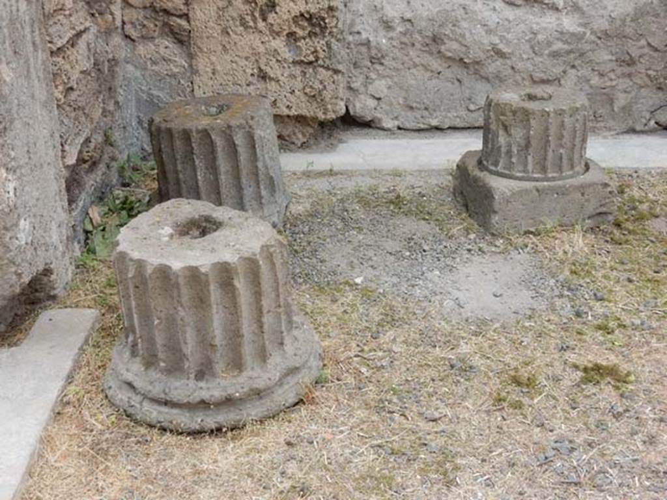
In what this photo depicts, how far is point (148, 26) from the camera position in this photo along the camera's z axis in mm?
4598

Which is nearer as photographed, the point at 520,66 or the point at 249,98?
the point at 249,98

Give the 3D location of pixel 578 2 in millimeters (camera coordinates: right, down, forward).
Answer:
(1313, -1327, 4684)

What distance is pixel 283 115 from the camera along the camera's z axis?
4.82 metres

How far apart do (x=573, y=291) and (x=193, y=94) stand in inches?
93.5

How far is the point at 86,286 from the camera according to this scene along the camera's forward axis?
3467 mm

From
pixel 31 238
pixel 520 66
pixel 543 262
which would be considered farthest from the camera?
pixel 520 66

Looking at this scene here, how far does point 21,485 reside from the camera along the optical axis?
2412 mm

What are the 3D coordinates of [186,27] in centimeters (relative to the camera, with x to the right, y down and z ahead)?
(-77, -117, 459)

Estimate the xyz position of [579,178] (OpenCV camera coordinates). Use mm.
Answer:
(1093, -317, 3877)

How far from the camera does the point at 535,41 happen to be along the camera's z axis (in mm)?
4762

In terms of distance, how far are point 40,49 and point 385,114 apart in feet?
7.26

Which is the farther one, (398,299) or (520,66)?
(520,66)

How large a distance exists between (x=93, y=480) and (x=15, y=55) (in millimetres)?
1434

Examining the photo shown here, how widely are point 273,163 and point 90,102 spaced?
895 mm

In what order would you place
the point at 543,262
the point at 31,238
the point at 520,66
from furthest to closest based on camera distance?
the point at 520,66 > the point at 543,262 > the point at 31,238

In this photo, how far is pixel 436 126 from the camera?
198 inches

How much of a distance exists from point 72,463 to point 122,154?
2.30 metres

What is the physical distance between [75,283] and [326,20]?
1966mm

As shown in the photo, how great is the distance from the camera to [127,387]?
278 cm

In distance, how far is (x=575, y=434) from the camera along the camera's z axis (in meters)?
2.63

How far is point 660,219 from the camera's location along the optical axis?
13.2 feet

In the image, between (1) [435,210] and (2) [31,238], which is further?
(1) [435,210]
